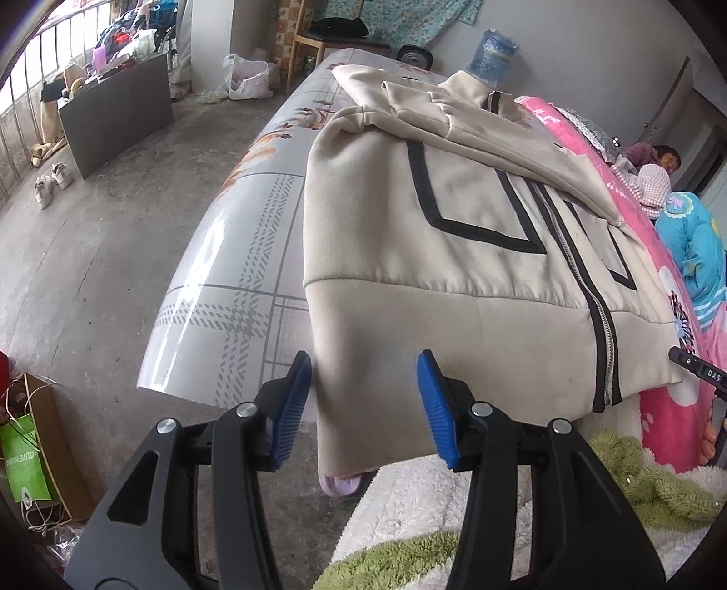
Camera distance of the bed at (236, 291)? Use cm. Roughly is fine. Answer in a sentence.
The camera sees the bed at (236, 291) at a depth of 13 centimetres.
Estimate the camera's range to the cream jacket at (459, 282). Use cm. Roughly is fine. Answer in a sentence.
Looking through the camera, the cream jacket at (459, 282) is about 16 centimetres away.
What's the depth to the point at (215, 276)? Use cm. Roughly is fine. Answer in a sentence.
The point at (215, 276) lies at roughly 14 centimetres from the camera.
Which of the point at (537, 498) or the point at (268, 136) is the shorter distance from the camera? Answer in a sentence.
Looking at the point at (537, 498) and the point at (268, 136), what sits nearer the lens is the point at (537, 498).
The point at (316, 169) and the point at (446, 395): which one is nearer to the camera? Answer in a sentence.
Comparing the point at (316, 169) and the point at (446, 395), the smaller distance from the camera belongs to the point at (446, 395).
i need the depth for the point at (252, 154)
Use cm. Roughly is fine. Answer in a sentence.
Measured from the camera, the point at (252, 154) is 21 centimetres away.
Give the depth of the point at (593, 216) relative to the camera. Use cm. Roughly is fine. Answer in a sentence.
From the look of it, the point at (593, 216) is 31 centimetres from the camera.
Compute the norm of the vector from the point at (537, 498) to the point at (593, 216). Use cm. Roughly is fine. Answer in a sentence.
The segment joining the point at (537, 498) and the point at (593, 216) has a length of 43 centimetres.
